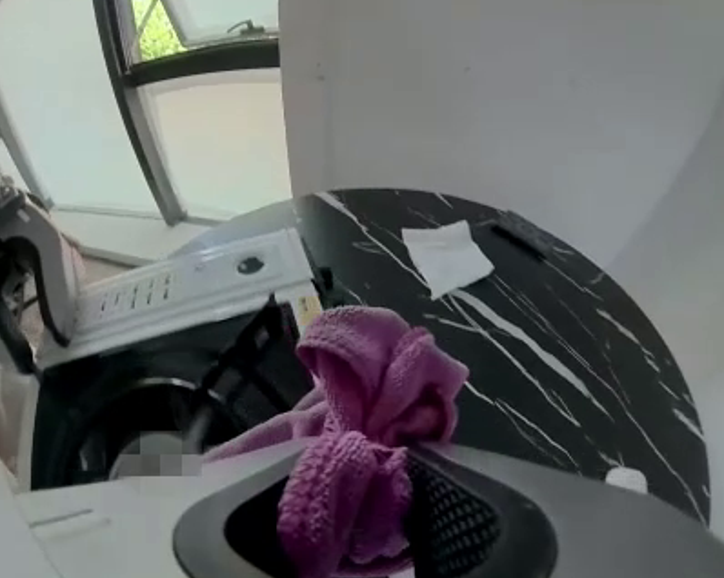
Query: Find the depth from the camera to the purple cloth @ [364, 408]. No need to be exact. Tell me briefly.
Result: Roughly 11 centimeters from the viewpoint.
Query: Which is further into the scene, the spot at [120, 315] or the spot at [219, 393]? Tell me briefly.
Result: Probably the spot at [120, 315].
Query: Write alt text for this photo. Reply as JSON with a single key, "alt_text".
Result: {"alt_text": "A gripper holding a crumpled purple cloth beside a round black marble-patterned table and a machine with a white panel, with a window behind."}
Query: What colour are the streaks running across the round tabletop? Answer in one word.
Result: White
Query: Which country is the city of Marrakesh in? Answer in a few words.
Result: It is in Morocco
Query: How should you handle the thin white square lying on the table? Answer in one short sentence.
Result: Pinch it gently by an edge or corner so it doesn't tear or crumple.
